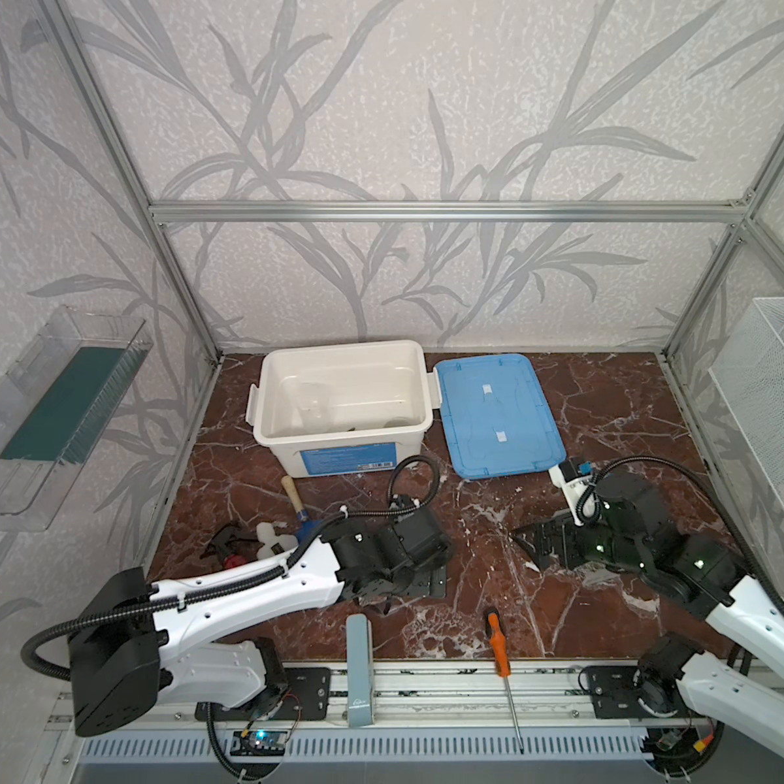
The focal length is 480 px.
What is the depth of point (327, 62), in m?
0.79
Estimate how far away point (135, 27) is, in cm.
74.6
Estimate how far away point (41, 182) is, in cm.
72.5
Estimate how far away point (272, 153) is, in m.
0.90
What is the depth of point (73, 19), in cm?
73.5
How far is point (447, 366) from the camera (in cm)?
119.7
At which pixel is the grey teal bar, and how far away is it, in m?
(360, 628), 0.761 m
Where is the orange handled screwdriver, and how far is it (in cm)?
(495, 624), 79.3 cm
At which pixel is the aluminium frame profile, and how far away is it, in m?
(166, 212), 0.957 m
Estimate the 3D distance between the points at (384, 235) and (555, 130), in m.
0.39
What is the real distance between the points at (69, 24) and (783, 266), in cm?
123.9
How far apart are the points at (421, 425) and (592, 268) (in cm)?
56.9
